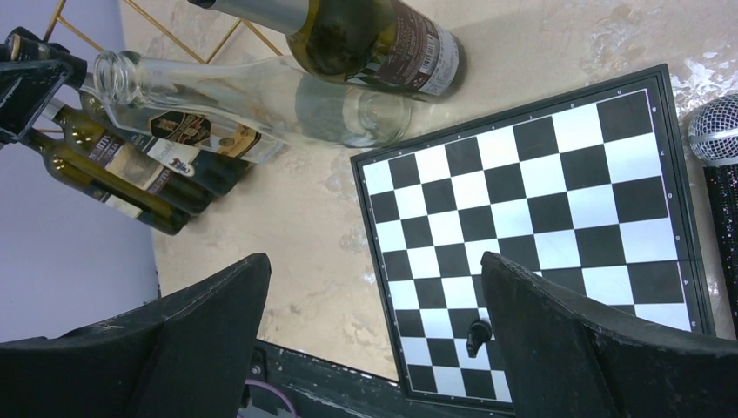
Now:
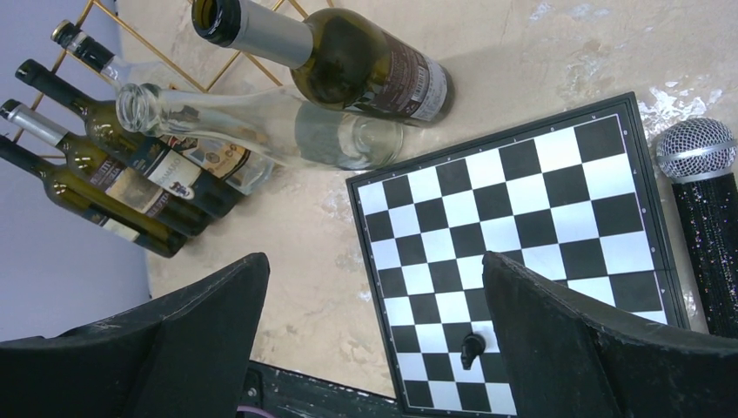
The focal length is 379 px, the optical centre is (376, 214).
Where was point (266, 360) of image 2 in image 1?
[270, 339]
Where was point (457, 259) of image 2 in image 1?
[465, 242]
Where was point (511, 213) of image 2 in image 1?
[524, 196]
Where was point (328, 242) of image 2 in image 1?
[332, 222]
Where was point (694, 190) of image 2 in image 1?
[730, 174]
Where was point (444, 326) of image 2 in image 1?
[450, 311]
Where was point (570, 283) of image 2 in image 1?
[585, 271]
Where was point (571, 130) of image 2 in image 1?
[593, 106]
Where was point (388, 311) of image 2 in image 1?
[392, 294]
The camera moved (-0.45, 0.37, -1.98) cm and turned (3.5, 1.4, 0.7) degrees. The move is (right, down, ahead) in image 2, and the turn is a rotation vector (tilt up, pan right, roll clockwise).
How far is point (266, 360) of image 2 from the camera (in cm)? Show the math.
In image 1: (270, 339)
Lens distortion: small
Without the rotation = (270, 339) rotated by (-3.5, -1.4, -0.7) degrees = (259, 368)
Parallax in y = 368 - 360 = 8 px, too small to triangulate
Depth by eye ~ 63.4 cm
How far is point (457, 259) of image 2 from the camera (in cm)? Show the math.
In image 1: (465, 242)
Lens distortion: small
Without the rotation = (465, 242) rotated by (-3.5, -1.4, -0.7) degrees = (456, 264)
Parallax in y = 264 - 259 = 5 px, too small to triangulate
Depth by eye ~ 42.3 cm
